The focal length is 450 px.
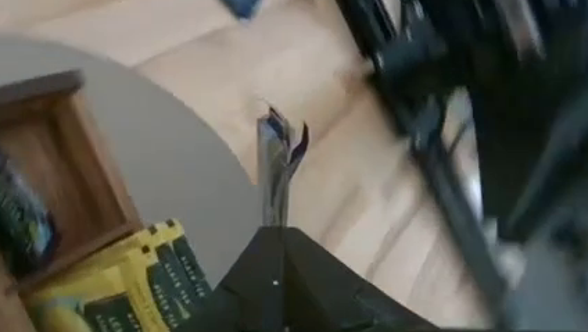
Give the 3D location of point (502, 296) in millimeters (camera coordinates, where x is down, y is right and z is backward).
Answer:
(186, 293, -677)

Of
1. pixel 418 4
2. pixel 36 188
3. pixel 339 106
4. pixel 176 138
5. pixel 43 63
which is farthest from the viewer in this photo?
pixel 418 4

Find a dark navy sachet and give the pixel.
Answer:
(279, 167)

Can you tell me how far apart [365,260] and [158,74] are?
27.8 centimetres

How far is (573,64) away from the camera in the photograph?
0.699 ft

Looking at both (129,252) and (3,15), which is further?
(3,15)

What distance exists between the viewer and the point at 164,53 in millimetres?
333

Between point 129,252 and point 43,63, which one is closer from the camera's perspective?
point 129,252

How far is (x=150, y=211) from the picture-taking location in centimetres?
29.2

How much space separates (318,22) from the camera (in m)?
0.505

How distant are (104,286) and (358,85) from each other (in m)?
0.412

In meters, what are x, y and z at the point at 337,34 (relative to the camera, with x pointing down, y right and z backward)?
(-0.152, 0.048, -0.530)

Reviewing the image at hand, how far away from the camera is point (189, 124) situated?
1.095 ft

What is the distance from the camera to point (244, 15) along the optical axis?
410 millimetres

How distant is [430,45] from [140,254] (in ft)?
1.778

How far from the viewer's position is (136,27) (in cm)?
31.8

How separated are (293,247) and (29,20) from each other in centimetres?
25.5

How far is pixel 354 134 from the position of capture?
1.664 feet
